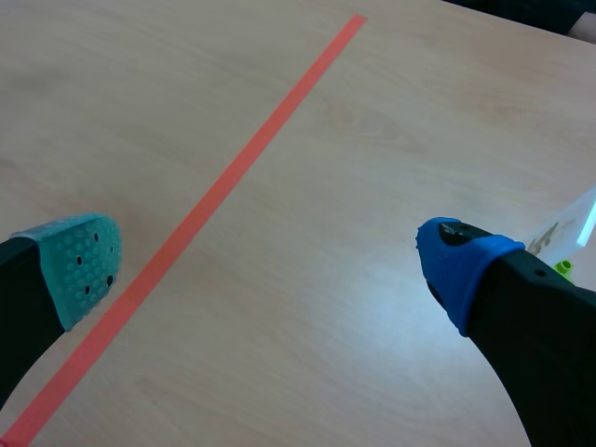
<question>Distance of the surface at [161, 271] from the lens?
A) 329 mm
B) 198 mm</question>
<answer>A</answer>
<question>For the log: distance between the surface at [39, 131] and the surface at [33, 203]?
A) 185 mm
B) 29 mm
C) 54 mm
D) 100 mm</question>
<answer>D</answer>
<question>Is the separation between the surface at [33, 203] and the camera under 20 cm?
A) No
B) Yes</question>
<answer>A</answer>
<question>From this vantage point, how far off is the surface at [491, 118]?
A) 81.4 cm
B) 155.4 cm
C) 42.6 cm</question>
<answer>C</answer>
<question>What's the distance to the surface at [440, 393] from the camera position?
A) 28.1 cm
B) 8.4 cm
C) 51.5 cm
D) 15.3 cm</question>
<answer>A</answer>
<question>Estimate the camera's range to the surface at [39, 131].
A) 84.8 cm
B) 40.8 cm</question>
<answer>B</answer>
